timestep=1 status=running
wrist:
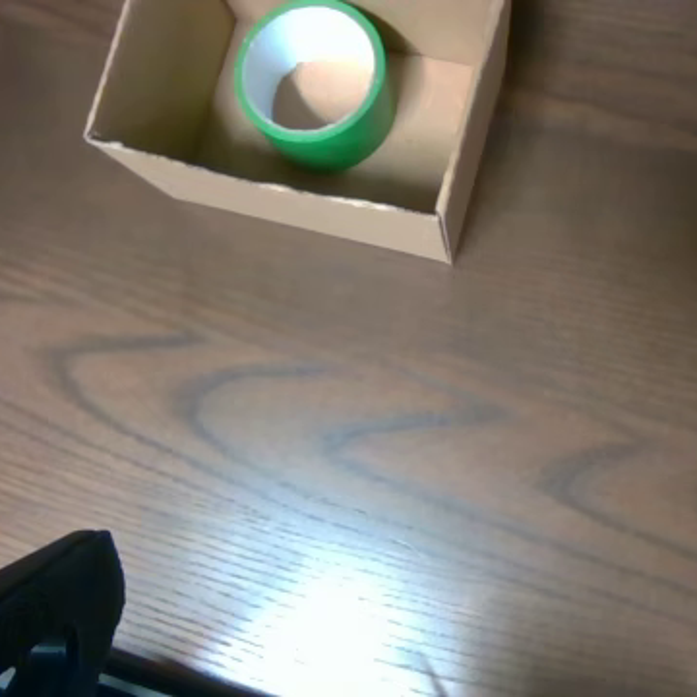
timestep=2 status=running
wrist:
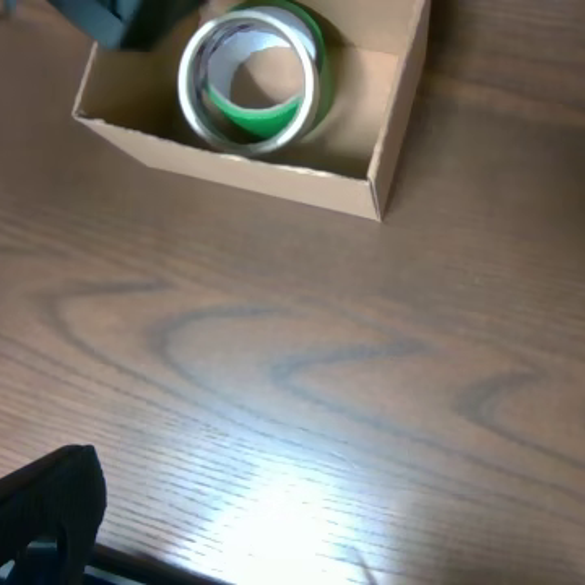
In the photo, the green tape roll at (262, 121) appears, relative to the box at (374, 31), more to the left.
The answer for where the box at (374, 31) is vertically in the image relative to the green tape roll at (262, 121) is up.
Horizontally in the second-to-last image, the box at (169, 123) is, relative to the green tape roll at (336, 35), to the left.
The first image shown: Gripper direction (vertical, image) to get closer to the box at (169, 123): up.
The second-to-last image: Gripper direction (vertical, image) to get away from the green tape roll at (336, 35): down.
